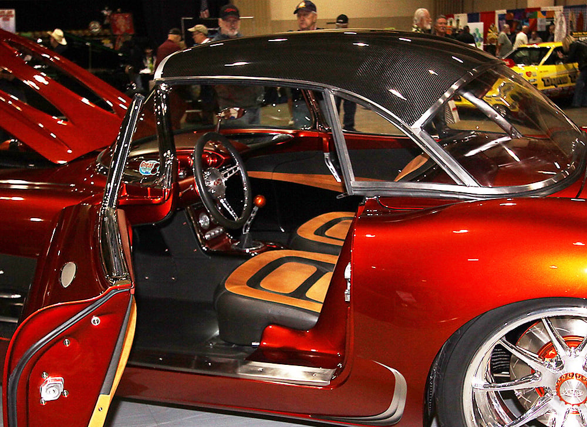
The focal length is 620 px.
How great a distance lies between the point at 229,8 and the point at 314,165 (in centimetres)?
238

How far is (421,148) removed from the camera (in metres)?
2.13

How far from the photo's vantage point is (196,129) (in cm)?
371

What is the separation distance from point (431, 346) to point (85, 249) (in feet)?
3.92

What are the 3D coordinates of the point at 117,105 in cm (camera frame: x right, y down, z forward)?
(-114, -70, 402)

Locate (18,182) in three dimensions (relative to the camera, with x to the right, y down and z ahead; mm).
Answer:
(-1355, -155, 3059)

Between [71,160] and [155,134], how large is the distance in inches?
32.1

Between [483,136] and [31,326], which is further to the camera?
[483,136]

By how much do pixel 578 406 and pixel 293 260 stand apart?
54.4 inches

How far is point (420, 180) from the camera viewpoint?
215cm

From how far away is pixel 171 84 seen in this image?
2414mm

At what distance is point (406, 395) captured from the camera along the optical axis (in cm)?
201

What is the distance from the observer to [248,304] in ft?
8.31

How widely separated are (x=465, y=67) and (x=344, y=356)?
1123 millimetres

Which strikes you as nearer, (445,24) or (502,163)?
(502,163)

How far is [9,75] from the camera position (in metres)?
3.61

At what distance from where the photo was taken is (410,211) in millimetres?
2100

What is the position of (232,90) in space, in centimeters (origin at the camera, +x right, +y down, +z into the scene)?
(-34, -69, 347)

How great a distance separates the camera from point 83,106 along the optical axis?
365 centimetres

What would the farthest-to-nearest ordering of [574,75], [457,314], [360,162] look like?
[574,75]
[360,162]
[457,314]

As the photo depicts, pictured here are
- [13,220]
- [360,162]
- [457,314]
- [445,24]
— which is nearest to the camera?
[457,314]

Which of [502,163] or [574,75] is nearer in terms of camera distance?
[502,163]

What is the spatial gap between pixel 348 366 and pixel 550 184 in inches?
36.1
